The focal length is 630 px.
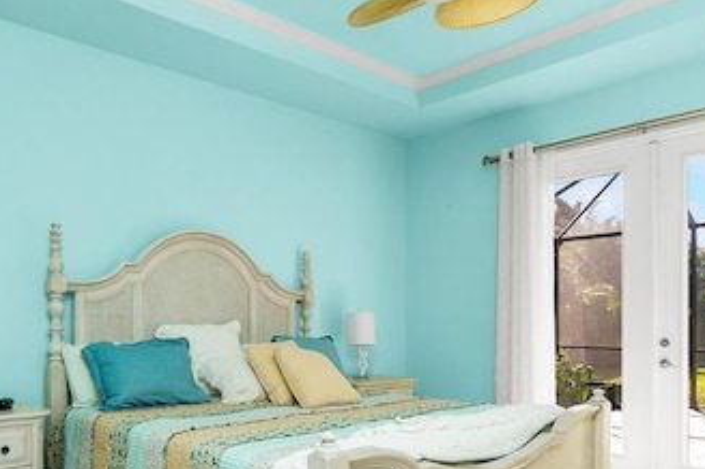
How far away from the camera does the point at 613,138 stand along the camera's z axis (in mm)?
4492

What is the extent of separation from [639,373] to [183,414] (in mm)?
2988

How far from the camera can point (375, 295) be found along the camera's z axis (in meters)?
5.28

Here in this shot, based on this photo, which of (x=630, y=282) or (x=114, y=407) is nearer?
(x=114, y=407)

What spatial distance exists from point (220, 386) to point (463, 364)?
7.63ft

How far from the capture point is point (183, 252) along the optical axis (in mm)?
3847

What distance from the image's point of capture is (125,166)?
373 centimetres

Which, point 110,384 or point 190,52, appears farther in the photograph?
point 190,52

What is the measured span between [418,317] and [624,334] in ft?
5.46

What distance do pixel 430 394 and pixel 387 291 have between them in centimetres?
94

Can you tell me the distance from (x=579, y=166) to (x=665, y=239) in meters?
0.80

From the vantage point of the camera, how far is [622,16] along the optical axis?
3.86m

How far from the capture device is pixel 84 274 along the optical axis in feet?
11.4

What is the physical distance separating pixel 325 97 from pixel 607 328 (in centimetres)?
251

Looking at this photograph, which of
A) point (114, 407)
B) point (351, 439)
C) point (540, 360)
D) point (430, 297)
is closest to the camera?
point (351, 439)

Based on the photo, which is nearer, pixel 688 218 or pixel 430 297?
pixel 688 218

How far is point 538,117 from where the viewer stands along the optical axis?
486cm

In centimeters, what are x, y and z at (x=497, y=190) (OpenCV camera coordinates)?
(107, -31, 498)

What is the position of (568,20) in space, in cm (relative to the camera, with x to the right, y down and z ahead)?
(123, -121, 399)

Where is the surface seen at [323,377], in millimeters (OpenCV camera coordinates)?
(-168, 800, 3407)

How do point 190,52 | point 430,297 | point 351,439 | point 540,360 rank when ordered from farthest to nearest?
point 430,297 > point 540,360 > point 190,52 > point 351,439

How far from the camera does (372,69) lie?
4.56 m

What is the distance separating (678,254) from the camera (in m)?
4.15
